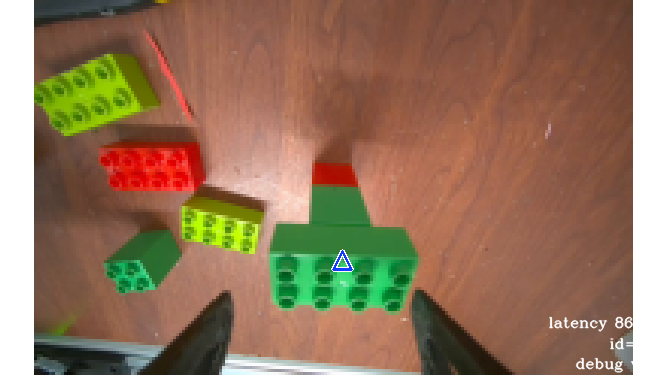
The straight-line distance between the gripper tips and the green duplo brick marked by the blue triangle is 0.03 meters.
